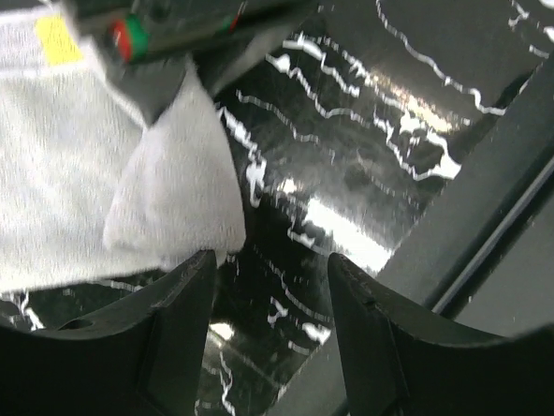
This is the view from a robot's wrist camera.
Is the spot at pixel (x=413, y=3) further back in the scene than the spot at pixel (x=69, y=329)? Yes
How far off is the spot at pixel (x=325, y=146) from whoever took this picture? 18.3 centimetres
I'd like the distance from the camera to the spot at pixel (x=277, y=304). 18.2 centimetres
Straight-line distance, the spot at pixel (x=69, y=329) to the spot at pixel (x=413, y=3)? 20.1 centimetres
